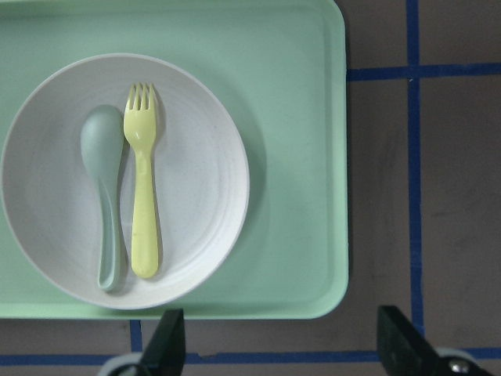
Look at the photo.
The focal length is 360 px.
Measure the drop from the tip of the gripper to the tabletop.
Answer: I'd estimate 14.9 cm.
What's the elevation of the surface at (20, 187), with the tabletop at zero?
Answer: It's 2.0 cm up.
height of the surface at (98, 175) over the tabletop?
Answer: Its height is 1.7 cm.
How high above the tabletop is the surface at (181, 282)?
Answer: Its height is 1.8 cm.
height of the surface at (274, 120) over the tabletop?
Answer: Its height is 0.0 cm.
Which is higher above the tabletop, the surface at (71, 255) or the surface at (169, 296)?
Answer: The surface at (169, 296) is higher.
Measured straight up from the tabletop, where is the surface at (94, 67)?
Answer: It's 2.3 cm up.
